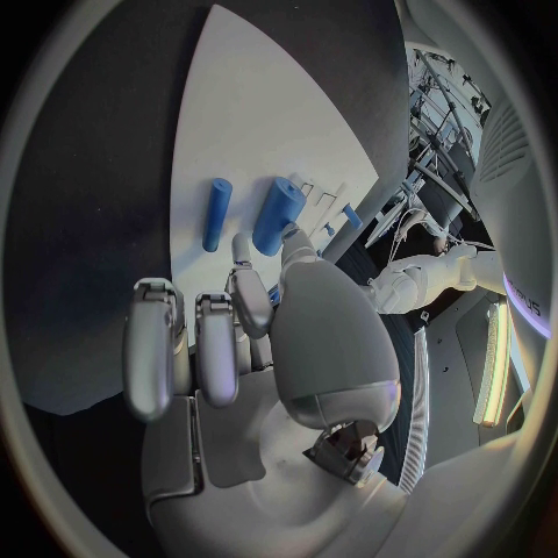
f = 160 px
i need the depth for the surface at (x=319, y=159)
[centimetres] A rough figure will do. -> about 15 centimetres
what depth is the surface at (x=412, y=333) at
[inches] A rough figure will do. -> about 76 inches
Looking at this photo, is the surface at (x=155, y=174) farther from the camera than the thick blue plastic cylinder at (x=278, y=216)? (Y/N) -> N
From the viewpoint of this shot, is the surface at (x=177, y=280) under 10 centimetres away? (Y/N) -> N
